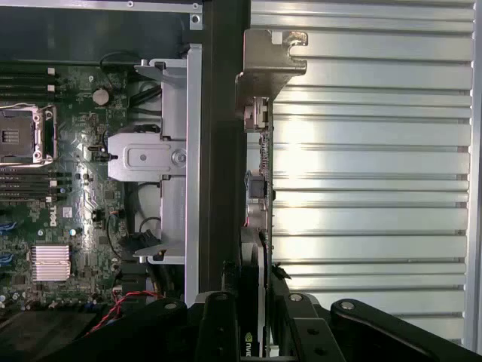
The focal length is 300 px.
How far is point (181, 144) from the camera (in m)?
0.321
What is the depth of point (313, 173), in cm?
38.5
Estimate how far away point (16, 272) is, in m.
0.388
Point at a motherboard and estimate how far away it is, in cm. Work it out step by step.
Location: (62, 222)
Opposite edges: (65, 65), (65, 305)
Size in the image = 305 - 65 = 240 px
Physical size ≈ 31.5 cm
Distance = focal length · physical size / size in the image = 300 · 31.5 / 240 = 39.4 cm
